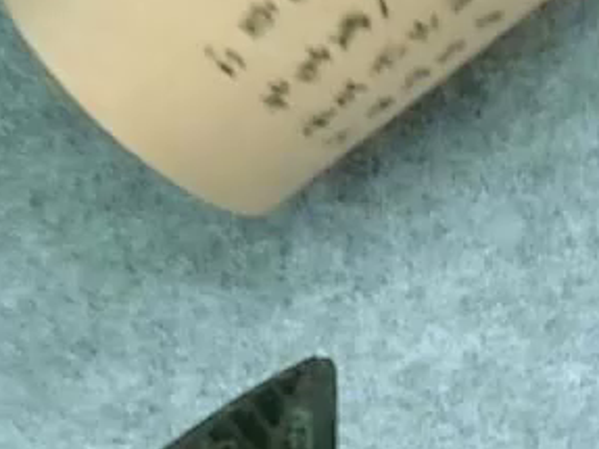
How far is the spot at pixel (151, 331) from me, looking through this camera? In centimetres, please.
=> Maybe 20.4 cm.
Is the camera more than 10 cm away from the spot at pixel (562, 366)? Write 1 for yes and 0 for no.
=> 1
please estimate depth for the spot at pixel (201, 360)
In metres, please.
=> That's 0.203 m.
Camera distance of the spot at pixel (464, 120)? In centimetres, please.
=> Roughly 18.8 cm.
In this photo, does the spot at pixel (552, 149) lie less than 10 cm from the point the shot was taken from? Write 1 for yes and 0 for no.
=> 0
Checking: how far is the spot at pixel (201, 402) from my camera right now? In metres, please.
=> About 0.205 m.
